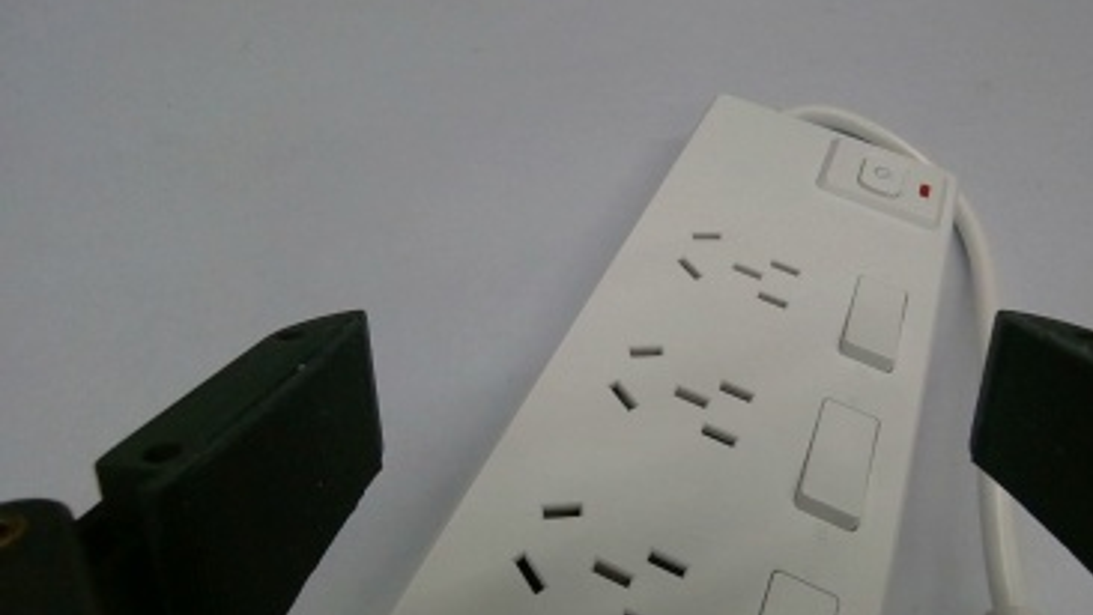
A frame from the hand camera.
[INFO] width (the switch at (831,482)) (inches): 0.5
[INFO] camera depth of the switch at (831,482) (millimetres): 142
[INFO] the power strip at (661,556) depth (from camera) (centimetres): 12.9
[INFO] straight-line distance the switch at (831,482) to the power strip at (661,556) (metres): 0.042
